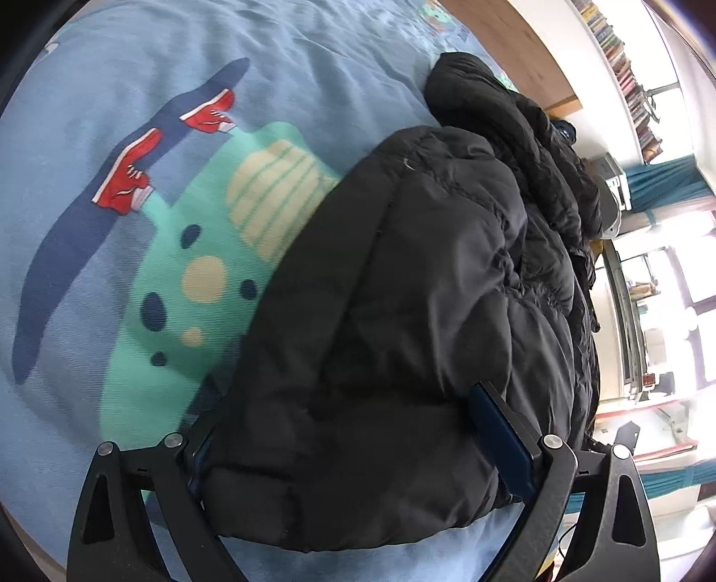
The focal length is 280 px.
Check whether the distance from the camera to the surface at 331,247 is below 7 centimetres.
No
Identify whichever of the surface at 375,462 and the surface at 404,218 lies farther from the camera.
The surface at 404,218
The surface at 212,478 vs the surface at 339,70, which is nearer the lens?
The surface at 212,478
